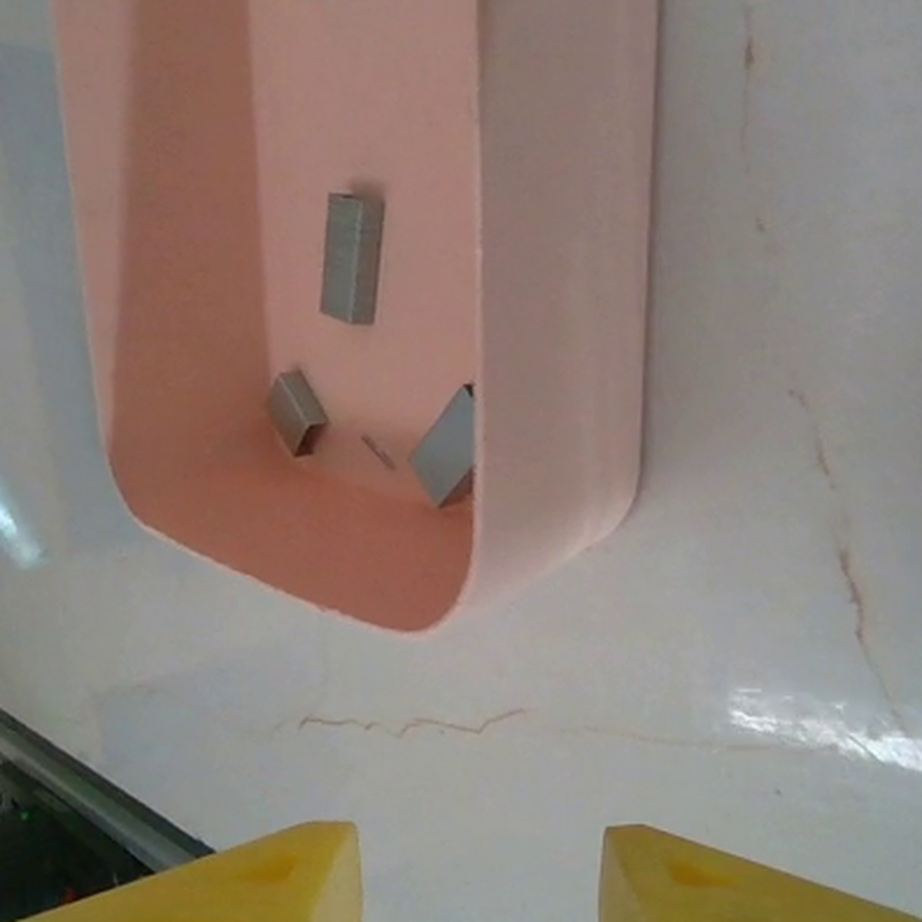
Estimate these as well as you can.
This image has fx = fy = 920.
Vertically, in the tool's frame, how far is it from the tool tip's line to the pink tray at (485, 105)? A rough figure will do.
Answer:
7 centimetres up
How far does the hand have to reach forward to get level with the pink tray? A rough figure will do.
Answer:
5 centimetres
